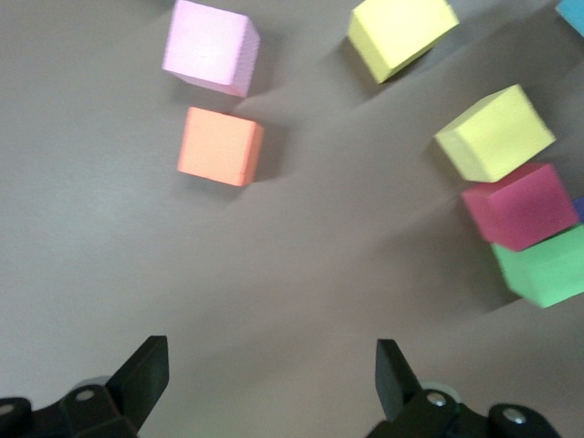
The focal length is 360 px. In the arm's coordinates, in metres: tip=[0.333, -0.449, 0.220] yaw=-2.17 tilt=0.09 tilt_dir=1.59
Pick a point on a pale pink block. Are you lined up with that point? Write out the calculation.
Pale pink block: at (213, 43)
Going straight down, the gripper lands at: (300, 249)
Gap right in the picture ≈ -0.068 m
Gap up in the picture ≈ 0.198 m
Picture right, in the arm's axes = (cos(yaw), sin(yaw)) = (cos(-2.17), sin(-2.17)) = (-0.564, -0.826)
Picture up, in the arm's axes = (-sin(yaw), cos(yaw)) = (0.826, -0.564)
Move = gap right × picture right + gap up × picture up = -0.068 × (-0.564, -0.826) + 0.198 × (0.826, -0.564) = (0.202, -0.056) m
Goal = tip + move = (0.333, -0.449) + (0.202, -0.056) = (0.535, -0.505) m
Length of the move = √(0.202² + (-0.056)²) = 0.210 m
Lined up (within 0.02 m)? 0.210 ≥ 0.02, so no
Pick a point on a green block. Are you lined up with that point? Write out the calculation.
Green block: at (544, 273)
Going straight down, the gripper lands at: (300, 249)
Gap right in the picture ≈ 0.225 m
Gap up in the picture ≈ -0.011 m
Picture right, in the arm's axes = (cos(yaw), sin(yaw)) = (cos(-2.17), sin(-2.17)) = (-0.564, -0.826)
Picture up, in the arm's axes = (-sin(yaw), cos(yaw)) = (0.826, -0.564)
Move = gap right × picture right + gap up × picture up = 0.225 × (-0.564, -0.826) + (-0.011) × (0.826, -0.564) = (-0.136, -0.180) m
Goal = tip + move = (0.333, -0.449) + (-0.136, -0.180) = (0.197, -0.629) m
Length of the move = √((-0.136)² + (-0.180)²) = 0.226 m
Lined up (within 0.02 m)? 0.226 ≥ 0.02, so no
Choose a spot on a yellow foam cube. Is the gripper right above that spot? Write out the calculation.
Yellow foam cube: at (502, 131)
Going straight down, the gripper lands at: (300, 249)
Gap right in the picture ≈ 0.178 m
Gap up in the picture ≈ 0.115 m
Picture right, in the arm's axes = (cos(yaw), sin(yaw)) = (cos(-2.17), sin(-2.17)) = (-0.564, -0.826)
Picture up, in the arm's axes = (-sin(yaw), cos(yaw)) = (0.826, -0.564)
Move = gap right × picture right + gap up × picture up = 0.178 × (-0.564, -0.826) + 0.115 × (0.826, -0.564) = (-0.005, -0.212) m
Goal = tip + move = (0.333, -0.449) + (-0.005, -0.212) = (0.328, -0.661) m
Length of the move = √((-0.005)² + (-0.212)²) = 0.212 m
Lined up (within 0.02 m)? 0.212 ≥ 0.02, so no
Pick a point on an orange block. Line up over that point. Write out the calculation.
Orange block: at (222, 143)
Going straight down, the gripper lands at: (300, 249)
Gap right in the picture ≈ -0.065 m
Gap up in the picture ≈ 0.112 m
Picture right, in the arm's axes = (cos(yaw), sin(yaw)) = (cos(-2.17), sin(-2.17)) = (-0.564, -0.826)
Picture up, in the arm's axes = (-sin(yaw), cos(yaw)) = (0.826, -0.564)
Move = gap right × picture right + gap up × picture up = -0.065 × (-0.564, -0.826) + 0.112 × (0.826, -0.564) = (0.129, -0.009) m
Goal = tip + move = (0.333, -0.449) + (0.129, -0.009) = (0.462, -0.458) m
Length of the move = √(0.129² + (-0.009)²) = 0.129 m
Lined up to begin with (within 0.02 m)? 0.129 ≥ 0.02, so no
